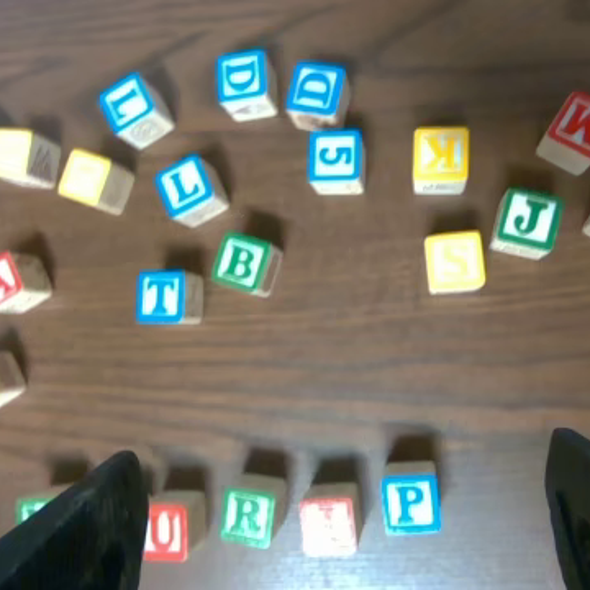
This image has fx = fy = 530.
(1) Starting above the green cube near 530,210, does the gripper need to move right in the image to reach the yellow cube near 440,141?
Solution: No.
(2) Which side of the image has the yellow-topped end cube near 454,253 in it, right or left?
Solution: Right.
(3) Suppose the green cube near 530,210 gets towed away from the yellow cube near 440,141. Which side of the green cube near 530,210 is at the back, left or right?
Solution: Left.
